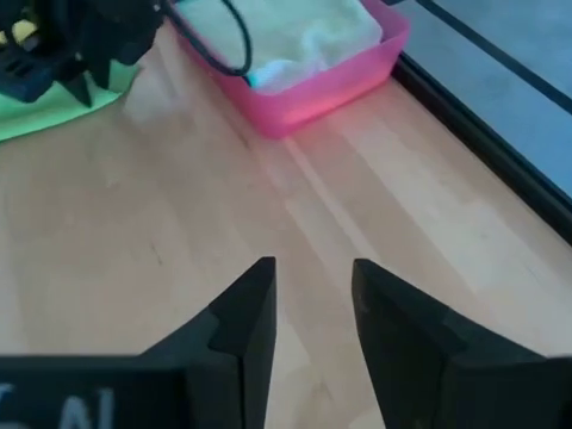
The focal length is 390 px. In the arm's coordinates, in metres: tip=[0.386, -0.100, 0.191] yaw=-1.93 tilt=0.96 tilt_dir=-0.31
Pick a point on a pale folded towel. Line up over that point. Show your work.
Pale folded towel: at (309, 35)
Spot straight below the gripper: (315, 397)
Offset right in the picture ≈ 0.008 m
Offset up in the picture ≈ 0.335 m
Picture right, in the arm's axes = (cos(yaw), sin(yaw)) = (cos(-1.93), sin(-1.93)) = (-0.352, -0.936)
Picture up, in the arm's axes = (-sin(yaw), cos(yaw)) = (0.936, -0.352)
Move = offset right × picture right + offset up × picture up = 0.008 × (-0.352, -0.936) + 0.335 × (0.936, -0.352) = (0.311, -0.125) m
Target = tip + move = (0.386, -0.100) + (0.311, -0.125) = (0.697, -0.225) m
Length of the move = √(0.311² + (-0.125)²) = 0.335 m
Lined up before moving (within 0.02 m)? 0.335 ≥ 0.02, so no
